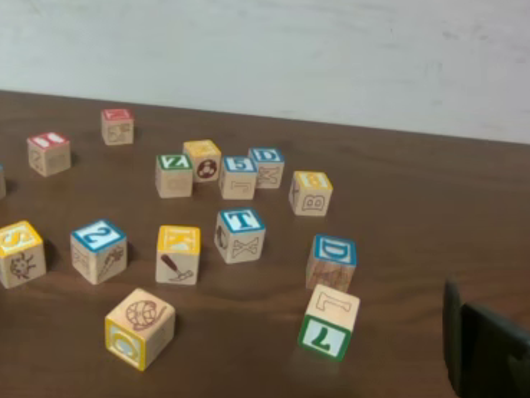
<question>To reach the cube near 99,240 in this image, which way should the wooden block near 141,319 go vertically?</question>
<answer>Up</answer>
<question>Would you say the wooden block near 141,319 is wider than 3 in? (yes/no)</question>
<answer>No</answer>
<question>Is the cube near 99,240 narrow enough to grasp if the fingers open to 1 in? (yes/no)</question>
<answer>No</answer>
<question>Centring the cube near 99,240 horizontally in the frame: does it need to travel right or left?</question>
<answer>Right</answer>
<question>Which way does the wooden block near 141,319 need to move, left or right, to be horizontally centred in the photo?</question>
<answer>Right</answer>
